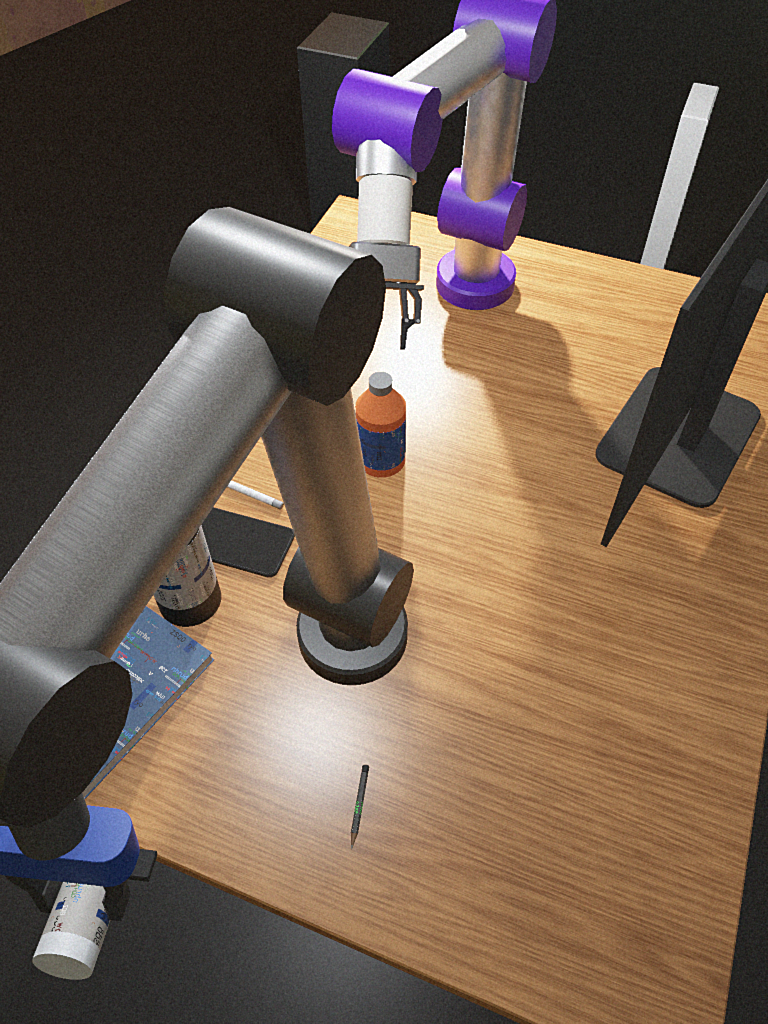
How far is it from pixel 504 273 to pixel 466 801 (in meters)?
0.831

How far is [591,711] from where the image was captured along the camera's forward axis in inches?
37.62

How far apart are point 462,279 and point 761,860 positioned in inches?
51.18

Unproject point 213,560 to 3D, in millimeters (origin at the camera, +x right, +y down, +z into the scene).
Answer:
(-213, 60, 1073)

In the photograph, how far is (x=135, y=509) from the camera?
1.579 ft

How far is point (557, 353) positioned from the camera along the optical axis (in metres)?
1.303

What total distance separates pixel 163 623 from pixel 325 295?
61.3 cm

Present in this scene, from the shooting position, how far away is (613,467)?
115.7 centimetres

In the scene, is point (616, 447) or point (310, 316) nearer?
point (310, 316)

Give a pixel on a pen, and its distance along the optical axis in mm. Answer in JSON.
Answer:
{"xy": [255, 495], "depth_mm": 1131}

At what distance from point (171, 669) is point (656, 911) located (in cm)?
56.2

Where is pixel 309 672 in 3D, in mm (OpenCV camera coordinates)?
(-85, 184, 987)

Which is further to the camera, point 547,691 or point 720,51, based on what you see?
point 720,51

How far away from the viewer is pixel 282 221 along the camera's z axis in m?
3.047

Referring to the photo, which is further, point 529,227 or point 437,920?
point 529,227

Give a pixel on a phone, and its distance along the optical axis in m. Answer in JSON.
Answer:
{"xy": [246, 542], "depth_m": 1.087}

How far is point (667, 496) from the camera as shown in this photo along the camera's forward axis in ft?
3.729

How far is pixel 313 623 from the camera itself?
985 mm

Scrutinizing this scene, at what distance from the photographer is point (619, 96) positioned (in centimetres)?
355.2
